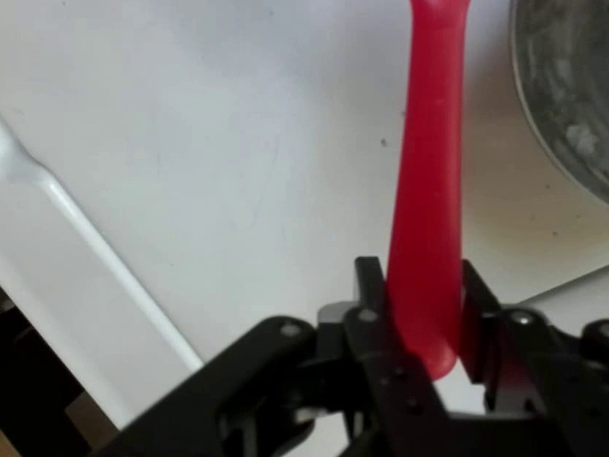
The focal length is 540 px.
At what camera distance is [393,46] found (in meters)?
0.201

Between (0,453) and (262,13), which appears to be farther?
(0,453)

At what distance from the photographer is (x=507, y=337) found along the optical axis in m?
0.118

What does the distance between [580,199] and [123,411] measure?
278 millimetres

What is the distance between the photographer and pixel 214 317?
280mm

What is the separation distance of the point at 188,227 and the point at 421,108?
149mm

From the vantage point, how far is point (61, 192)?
28.3cm

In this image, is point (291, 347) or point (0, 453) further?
point (0, 453)

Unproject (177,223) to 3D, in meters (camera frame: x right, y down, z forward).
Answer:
(-0.062, -0.003, 0.264)

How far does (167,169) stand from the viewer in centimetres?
25.3

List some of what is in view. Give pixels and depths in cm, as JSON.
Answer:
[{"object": "metal bowl", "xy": [580, 148], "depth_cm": 15.2}, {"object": "desk", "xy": [207, 119], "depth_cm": 23.6}, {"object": "pink spoon", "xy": [433, 140], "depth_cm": 14.6}]

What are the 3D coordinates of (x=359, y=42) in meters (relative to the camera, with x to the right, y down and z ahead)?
(0.021, -0.071, 0.204)

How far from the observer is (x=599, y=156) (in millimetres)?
155

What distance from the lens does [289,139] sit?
0.228 meters

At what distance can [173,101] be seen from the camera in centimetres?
23.9

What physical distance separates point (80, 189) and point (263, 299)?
11.0 centimetres

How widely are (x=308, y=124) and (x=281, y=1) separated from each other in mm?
48

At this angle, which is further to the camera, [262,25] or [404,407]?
[262,25]
